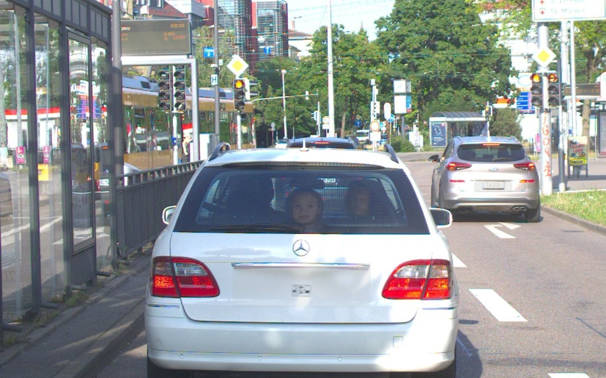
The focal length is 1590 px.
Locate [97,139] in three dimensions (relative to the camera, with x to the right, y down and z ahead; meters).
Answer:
(-1.80, -0.44, 13.98)

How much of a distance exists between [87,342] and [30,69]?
2048mm

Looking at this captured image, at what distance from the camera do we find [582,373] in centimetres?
1055

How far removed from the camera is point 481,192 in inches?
1151

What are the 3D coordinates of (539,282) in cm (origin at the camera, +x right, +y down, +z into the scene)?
(257, 101, 1725)

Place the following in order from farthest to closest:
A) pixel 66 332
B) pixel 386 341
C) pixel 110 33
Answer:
pixel 110 33 > pixel 66 332 > pixel 386 341

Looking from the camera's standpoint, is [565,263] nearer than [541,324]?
No

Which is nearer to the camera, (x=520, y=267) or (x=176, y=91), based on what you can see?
(x=520, y=267)

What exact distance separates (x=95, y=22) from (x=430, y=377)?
6856 mm

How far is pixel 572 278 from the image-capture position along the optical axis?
17.8 meters

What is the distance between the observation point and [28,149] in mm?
11166

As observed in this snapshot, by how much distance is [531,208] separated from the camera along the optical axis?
2967 cm

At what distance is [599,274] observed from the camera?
60.5 ft

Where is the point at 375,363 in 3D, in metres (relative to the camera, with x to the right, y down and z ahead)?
(0.37, 0.89, 8.12)

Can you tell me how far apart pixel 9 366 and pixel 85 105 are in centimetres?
414

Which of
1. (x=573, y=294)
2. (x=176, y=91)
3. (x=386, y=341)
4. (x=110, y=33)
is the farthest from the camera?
(x=176, y=91)

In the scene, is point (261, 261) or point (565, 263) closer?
point (261, 261)

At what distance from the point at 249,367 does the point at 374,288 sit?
75 centimetres

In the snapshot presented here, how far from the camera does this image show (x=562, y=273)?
18.6m

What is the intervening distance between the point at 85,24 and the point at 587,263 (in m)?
8.70

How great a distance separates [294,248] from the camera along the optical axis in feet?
26.9

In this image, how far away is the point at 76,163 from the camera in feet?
42.3

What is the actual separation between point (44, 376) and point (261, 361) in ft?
6.17
